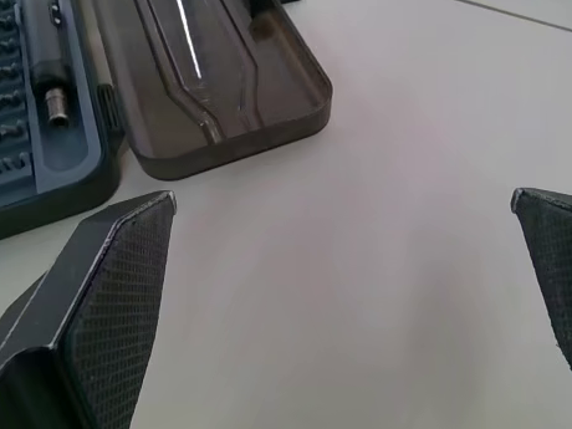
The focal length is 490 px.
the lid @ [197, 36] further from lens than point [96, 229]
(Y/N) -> Y
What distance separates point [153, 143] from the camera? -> approximately 18.8 centimeters
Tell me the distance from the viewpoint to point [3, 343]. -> approximately 5.7 centimeters
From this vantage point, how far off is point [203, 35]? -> approximately 21.9 centimeters
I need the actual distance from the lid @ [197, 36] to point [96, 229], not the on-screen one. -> approximately 16.7 centimeters
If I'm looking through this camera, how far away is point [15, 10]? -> approximately 21.7 centimeters
